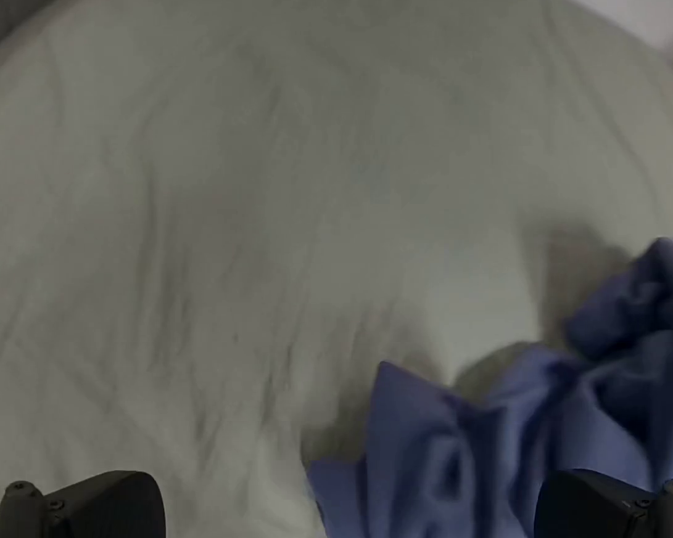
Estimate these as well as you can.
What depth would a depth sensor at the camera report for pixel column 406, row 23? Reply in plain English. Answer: In camera coordinates, pixel column 406, row 23 has a depth of 28.7 centimetres.
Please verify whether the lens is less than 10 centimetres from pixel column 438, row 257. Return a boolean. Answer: false
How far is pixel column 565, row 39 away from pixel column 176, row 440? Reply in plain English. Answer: The Euclidean distance from pixel column 565, row 39 to pixel column 176, row 440 measures 57.8 centimetres.
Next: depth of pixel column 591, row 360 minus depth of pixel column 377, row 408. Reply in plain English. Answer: Compared with pixel column 377, row 408, pixel column 591, row 360 is farther from the lens by 2.3 centimetres.
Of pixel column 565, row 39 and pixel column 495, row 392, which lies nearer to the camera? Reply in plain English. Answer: Looking at pixel column 565, row 39 and pixel column 495, row 392, the camera sits closer to pixel column 495, row 392.
